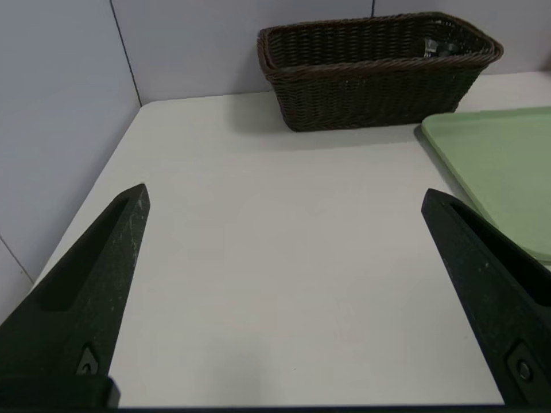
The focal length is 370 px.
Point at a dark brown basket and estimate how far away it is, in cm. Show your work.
Pixel: (350, 73)
Endpoints: (268, 80), (493, 61)
Apparent size = sqrt((493 - 268)**2 + (80 - 61)**2) = 226 px
Physical size ~ 26.4 cm
Depth = focal length * physical size / apparent size = 370 * 26.4 / 226 = 43.2 cm
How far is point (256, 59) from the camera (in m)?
0.626
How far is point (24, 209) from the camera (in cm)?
35.2
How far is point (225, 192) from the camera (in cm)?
42.9
